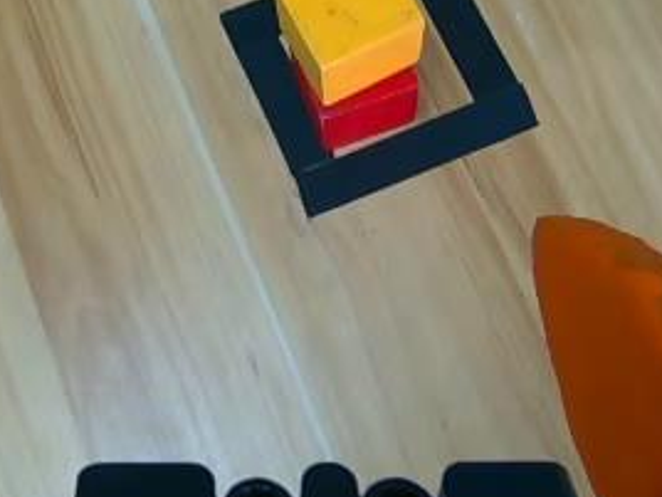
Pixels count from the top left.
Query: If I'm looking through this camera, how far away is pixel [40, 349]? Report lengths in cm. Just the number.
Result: 39.4
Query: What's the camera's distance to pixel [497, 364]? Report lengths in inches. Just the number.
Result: 15.3
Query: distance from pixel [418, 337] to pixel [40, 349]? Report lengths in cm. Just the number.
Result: 15.4
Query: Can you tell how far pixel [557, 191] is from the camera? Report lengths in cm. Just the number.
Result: 40.2
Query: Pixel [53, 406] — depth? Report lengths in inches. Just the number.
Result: 15.3
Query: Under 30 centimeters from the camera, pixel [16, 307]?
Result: no
